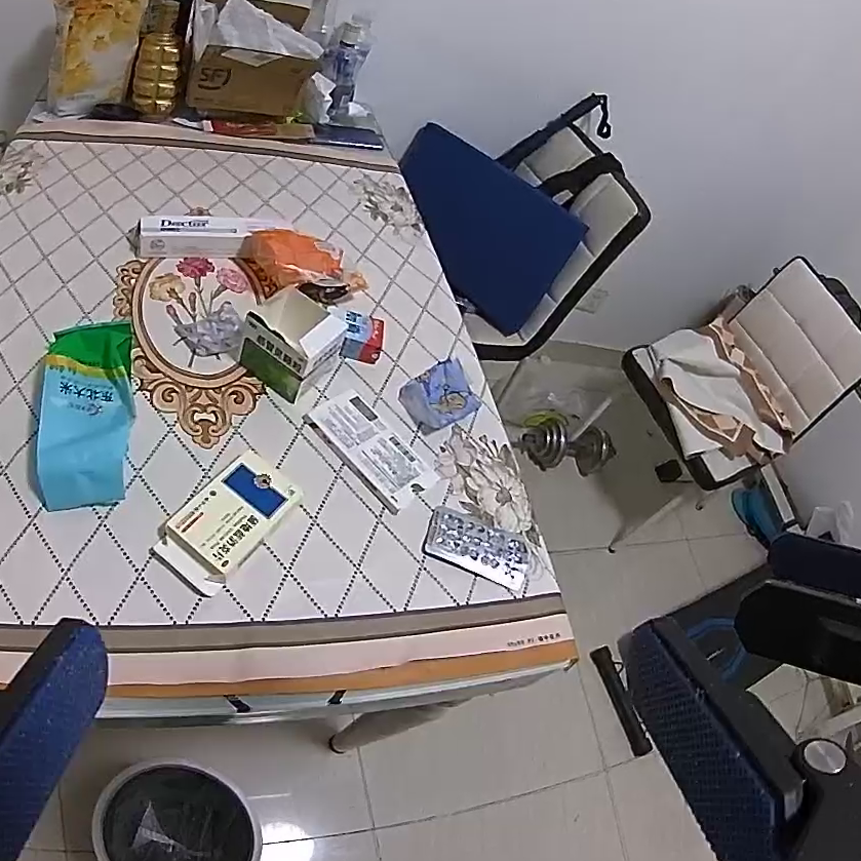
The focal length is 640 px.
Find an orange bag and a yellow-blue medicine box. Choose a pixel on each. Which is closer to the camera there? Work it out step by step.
Orange bag: pixel (299, 256), depth ≈ 78.2 cm
Yellow-blue medicine box: pixel (237, 514), depth ≈ 58.2 cm
Comparison: 58.2 < 78.2
Closer to the camera: yellow-blue medicine box
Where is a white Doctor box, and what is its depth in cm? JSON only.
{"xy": [186, 232], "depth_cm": 77.6}
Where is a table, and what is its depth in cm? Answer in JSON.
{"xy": [1, 563], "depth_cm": 49.3}
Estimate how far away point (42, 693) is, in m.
0.09
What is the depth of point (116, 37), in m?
0.87
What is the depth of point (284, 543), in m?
0.60
